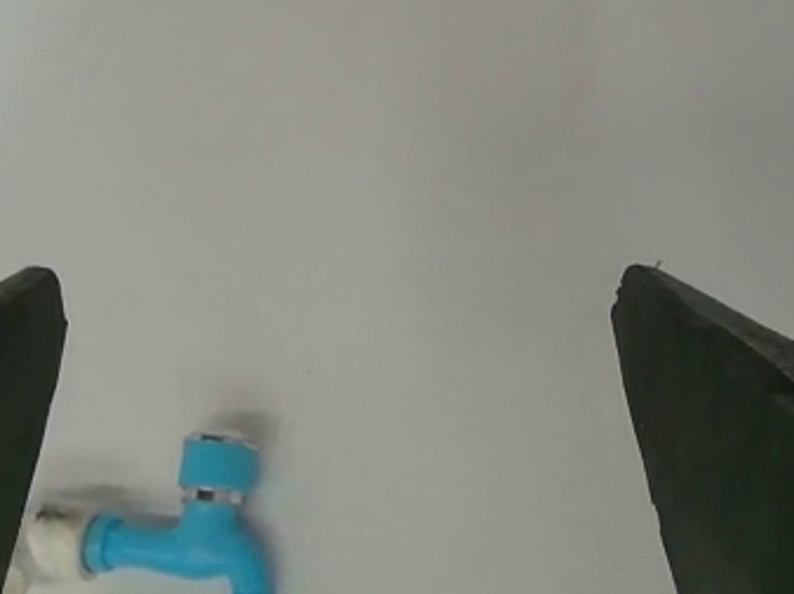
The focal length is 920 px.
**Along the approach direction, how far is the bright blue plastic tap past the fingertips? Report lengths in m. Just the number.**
0.058

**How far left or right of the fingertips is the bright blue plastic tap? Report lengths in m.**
0.065 left

